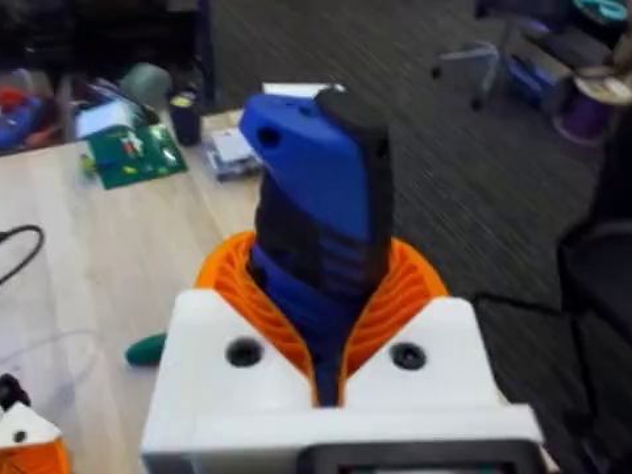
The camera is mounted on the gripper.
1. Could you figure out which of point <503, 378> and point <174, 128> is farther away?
point <503, 378>
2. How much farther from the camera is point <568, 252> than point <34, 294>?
80.3 cm
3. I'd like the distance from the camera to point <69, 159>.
101.8 cm
